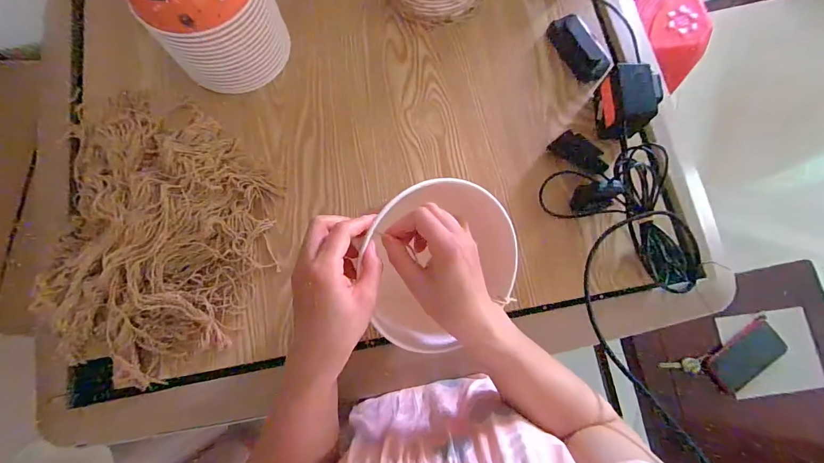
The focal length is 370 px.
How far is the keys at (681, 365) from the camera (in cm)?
78.7
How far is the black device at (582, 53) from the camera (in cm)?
56.4
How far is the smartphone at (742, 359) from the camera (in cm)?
77.3
